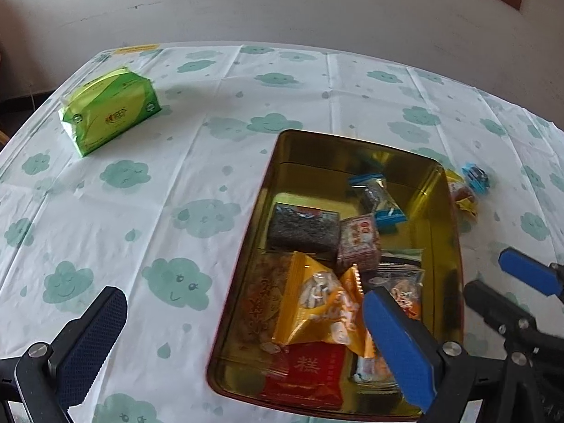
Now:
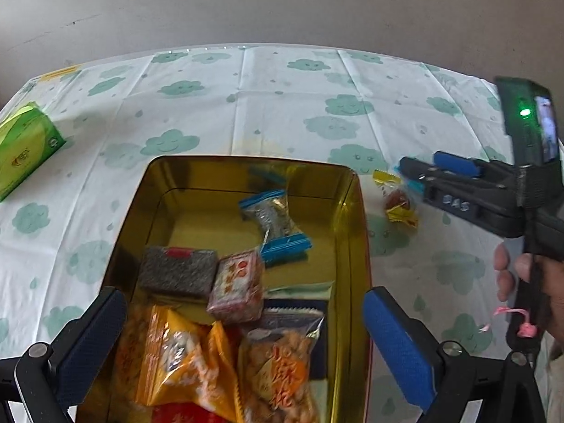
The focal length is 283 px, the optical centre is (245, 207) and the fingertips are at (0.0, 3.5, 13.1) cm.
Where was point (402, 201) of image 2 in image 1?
[469, 195]
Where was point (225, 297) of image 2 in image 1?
[355, 247]
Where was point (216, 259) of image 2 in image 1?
[339, 220]
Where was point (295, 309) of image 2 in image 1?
[402, 264]
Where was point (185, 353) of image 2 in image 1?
[328, 291]
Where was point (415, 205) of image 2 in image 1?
[476, 201]
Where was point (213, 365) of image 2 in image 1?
[354, 300]
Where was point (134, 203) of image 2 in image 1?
[270, 164]
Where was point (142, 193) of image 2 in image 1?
[274, 158]
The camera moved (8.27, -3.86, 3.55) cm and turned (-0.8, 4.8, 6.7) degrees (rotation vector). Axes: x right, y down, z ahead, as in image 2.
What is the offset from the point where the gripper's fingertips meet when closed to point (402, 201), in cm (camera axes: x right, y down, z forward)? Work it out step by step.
In image 1: (469, 195)
Lens distortion: too large to triangulate
Depth by eye ≈ 22.4 cm
Right of the camera ≈ 14.0 cm
Down from the camera ≈ -0.6 cm
Offset = (right, down, depth) - fingertips = (14.0, -0.6, 22.4) - (0.0, 3.5, 13.1) = (14.0, -4.1, 9.3) cm
If I closed now, would that point be between the fingertips? no
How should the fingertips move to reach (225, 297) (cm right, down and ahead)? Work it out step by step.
In image 1: (355, 247)
Lens distortion: too large to triangulate
Depth by eye ≈ 17.5 cm
Right of the camera = (x - centre x) × depth / focal length = (225 - 245) × 17.5 / 283 = -1.2 cm
Down from the camera = (y - centre y) × depth / focal length = (297 - 207) × 17.5 / 283 = 5.6 cm
Offset = (right, down, depth) - fingertips = (-1.2, 5.6, 17.5) - (0.0, 3.5, 13.1) = (-1.2, 2.1, 4.4) cm
If I closed now, would that point be between the fingertips? no
